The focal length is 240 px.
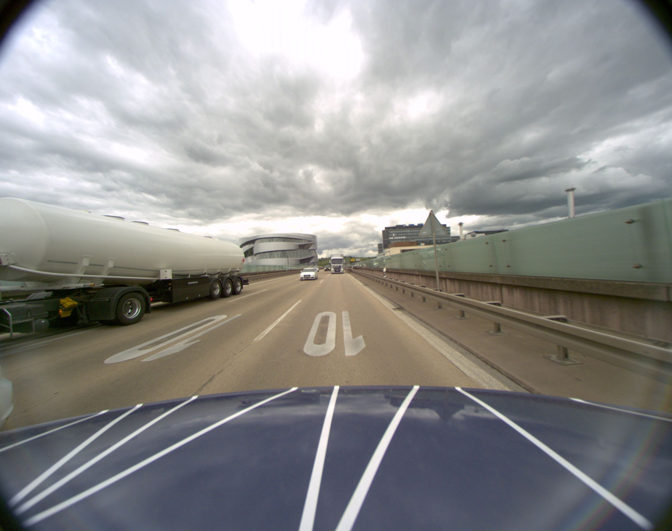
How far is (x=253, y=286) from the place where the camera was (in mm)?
21538

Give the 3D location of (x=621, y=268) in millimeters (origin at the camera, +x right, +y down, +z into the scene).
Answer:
(3936, 5, 3266)

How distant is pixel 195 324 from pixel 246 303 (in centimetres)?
408

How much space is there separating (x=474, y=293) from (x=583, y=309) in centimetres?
309

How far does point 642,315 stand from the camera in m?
3.04

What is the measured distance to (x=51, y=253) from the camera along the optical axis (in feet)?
17.8

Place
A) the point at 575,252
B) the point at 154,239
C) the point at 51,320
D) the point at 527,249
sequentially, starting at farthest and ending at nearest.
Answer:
the point at 154,239
the point at 51,320
the point at 527,249
the point at 575,252

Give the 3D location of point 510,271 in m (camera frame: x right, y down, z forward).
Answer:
(3.94, 0.07, 5.38)

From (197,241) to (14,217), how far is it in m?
5.88

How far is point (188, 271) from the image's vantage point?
10.0m

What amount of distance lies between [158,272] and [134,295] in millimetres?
1110

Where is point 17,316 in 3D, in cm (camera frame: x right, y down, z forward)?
(-709, 107, 523)

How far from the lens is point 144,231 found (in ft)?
27.3

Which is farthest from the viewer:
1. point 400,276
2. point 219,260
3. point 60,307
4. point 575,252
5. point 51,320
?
point 400,276

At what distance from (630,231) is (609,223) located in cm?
35

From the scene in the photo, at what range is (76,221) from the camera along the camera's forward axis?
20.3 ft

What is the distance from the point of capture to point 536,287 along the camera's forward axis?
179 inches

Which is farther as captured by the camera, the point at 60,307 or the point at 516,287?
the point at 60,307

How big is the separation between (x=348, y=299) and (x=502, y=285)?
714cm

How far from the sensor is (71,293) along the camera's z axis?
6.19 meters

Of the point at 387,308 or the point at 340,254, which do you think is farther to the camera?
the point at 340,254

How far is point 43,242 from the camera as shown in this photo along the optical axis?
17.6 ft

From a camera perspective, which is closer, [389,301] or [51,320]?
[51,320]
